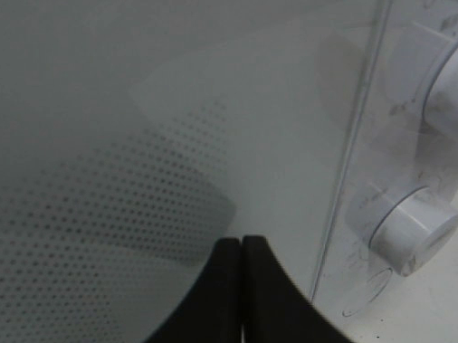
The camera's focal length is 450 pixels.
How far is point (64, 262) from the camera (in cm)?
9.9
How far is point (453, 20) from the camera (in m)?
0.129
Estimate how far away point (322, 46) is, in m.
0.112
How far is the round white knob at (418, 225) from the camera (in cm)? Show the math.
True span ~ 3.4 cm
Opposite edges: (387, 261), (442, 199)
Span in the image = sqrt((442 - 387)**2 + (261 - 199)**2) = 83 px
Depth = focal length * true span / span in the image = 450 * 3.4 / 83 = 18.4 cm
